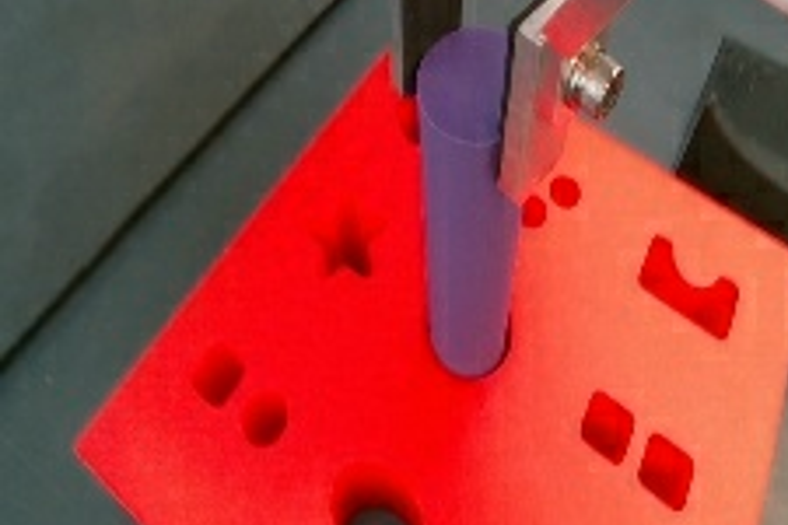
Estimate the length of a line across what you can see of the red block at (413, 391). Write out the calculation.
True span ~ 24.0 cm
Endpoints: (175, 312), (763, 508)
Apparent span = sqrt((763 - 175)**2 + (508 - 312)**2) = 620 px
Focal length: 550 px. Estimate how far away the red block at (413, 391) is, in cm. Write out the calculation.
Distance from the camera = focal length * true span / apparent span = 550 * 24.0 / 620 = 21.3 cm
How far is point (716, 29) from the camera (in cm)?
40.3
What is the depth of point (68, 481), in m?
0.245
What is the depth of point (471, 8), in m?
0.401
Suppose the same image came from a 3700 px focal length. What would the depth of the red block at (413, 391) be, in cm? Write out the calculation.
Distance from the camera = focal length * true span / apparent span = 3700 * 24.0 / 620 = 143.2 cm
